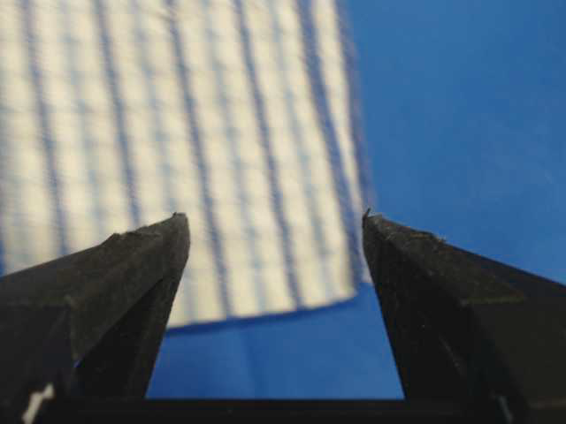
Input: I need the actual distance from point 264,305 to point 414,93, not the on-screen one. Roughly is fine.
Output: It comes to 10 centimetres.
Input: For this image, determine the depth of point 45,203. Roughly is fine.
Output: 19 centimetres, roughly.
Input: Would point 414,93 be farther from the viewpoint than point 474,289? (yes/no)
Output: yes
